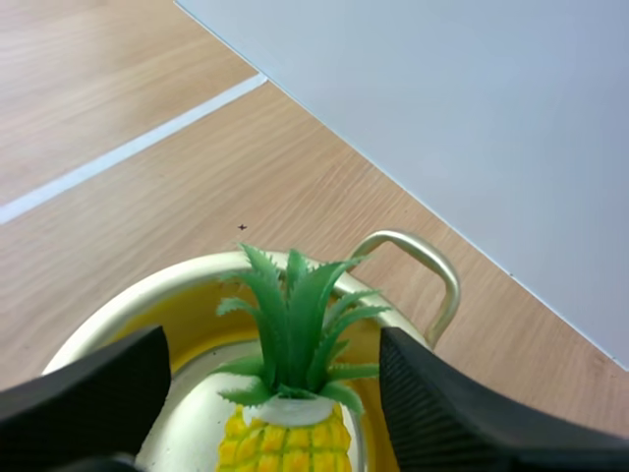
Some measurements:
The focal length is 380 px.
Pixel (313, 84) — depth?
Answer: 30.3cm
quick q: pixel (307, 214) farther from cam than pixel (212, 348)? Reply YES or NO.
Answer: YES
Quick one: depth of pixel (446, 146)?
Answer: 24.5cm
So how far is pixel (446, 146) from pixel (437, 32)?
Answer: 6.8cm
Is the distance from the camera to pixel (396, 149) smaller than the distance from the camera to pixel (437, 32)? Reply YES or NO.
Answer: NO
From the viewpoint of this shot, is pixel (432, 32) under 8cm away? Reply YES or NO.
Answer: NO
In the actual world, pixel (307, 214) is how far from pixel (313, 84)?
Answer: 11.0cm
